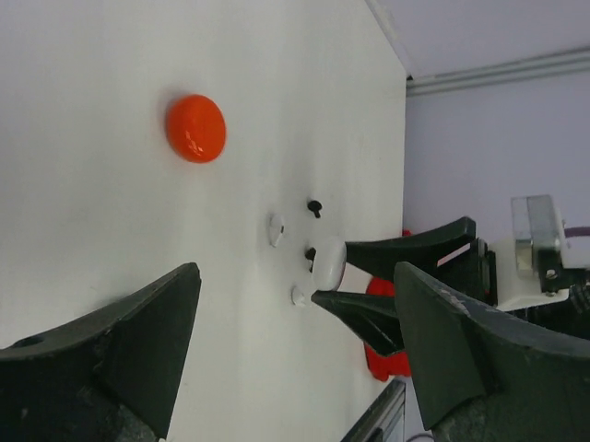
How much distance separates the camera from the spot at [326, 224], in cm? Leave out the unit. 48.1
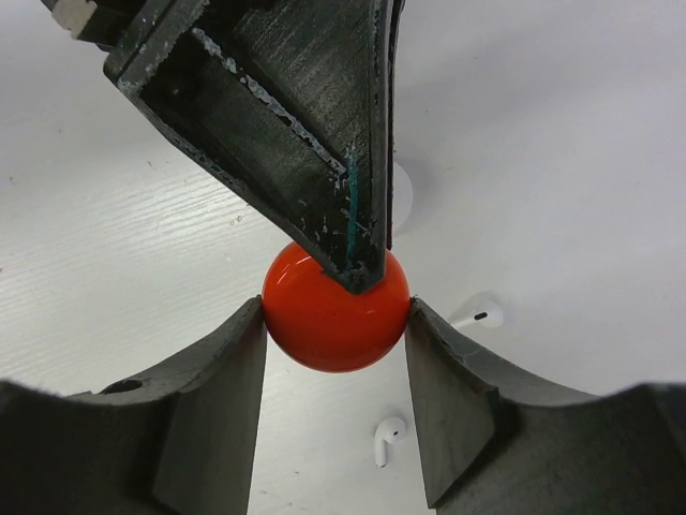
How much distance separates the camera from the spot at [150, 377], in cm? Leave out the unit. 8.0
